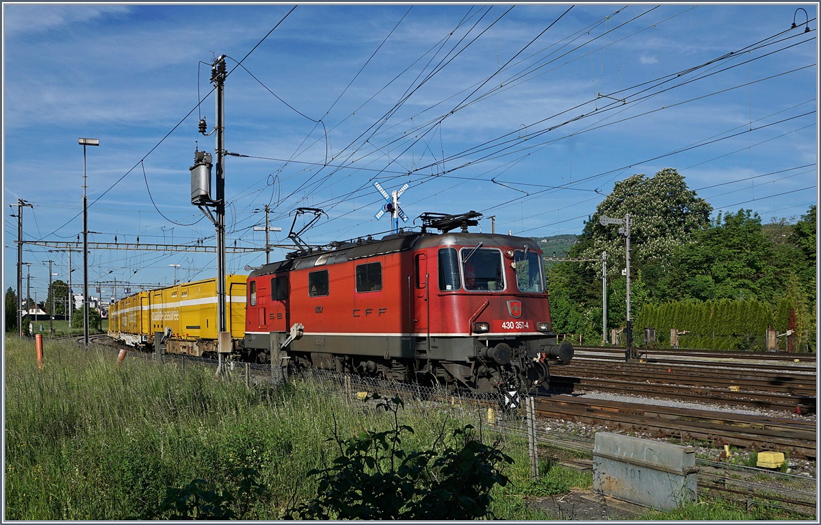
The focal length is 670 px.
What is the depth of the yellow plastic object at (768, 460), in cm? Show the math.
Endpoints: (756, 459), (784, 461)
Real size: about 35.8 cm
Size in the image = sqrt((784 - 756)^2 + (461 - 459)^2) = 28 px
Distance from the camera = focal length * real size / size in the image = 670 * 35.8 / 28 = 856.6 cm
